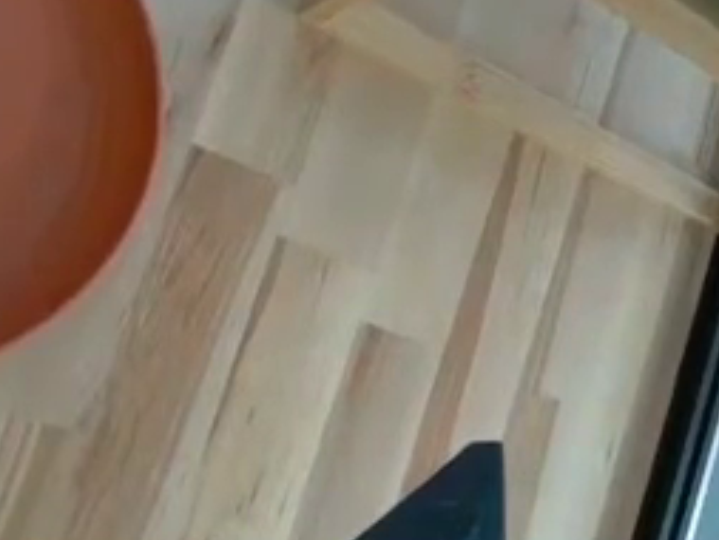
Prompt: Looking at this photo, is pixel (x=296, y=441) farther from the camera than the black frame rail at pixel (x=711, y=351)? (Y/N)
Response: N

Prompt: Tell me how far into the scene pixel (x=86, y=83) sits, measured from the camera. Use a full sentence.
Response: As far as I can tell, pixel (x=86, y=83) is 358 mm from the camera.

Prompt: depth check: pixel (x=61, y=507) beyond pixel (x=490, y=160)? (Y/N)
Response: N

